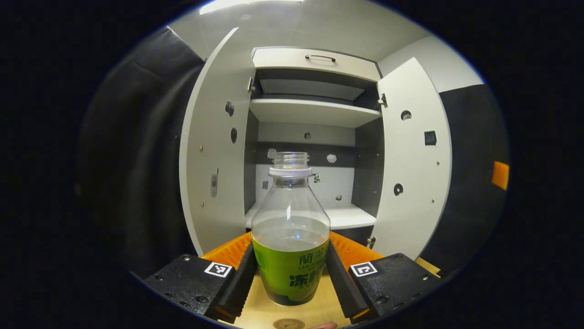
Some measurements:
What's the camera depth reading for point column 262, row 241?
a. 183 millimetres b. 85 millimetres c. 40 millimetres

b.

Measure how far point column 310, row 156 and point column 217, row 145 are from each other.
a. 886 millimetres b. 484 millimetres

b.

How far off is point column 326, row 67 from whoever took this picture?
a. 649 millimetres b. 244 millimetres c. 398 millimetres d. 150 millimetres

c.

How far back from the lens is point column 185, row 174?
a. 249 millimetres b. 153 millimetres c. 94 millimetres d. 407 millimetres

b.

Let me check the distance from point column 262, row 241 to point column 326, row 67.
a. 2127 millimetres b. 574 millimetres c. 1105 millimetres

b.

What's the depth to point column 217, row 145?
a. 416 millimetres b. 237 millimetres c. 135 millimetres

b.

What's the camera's distance to point column 310, row 156?
a. 667 millimetres b. 334 millimetres

a.

Point column 374, row 165 or point column 213, row 236, farther from camera?
a. point column 213, row 236 b. point column 374, row 165

b.

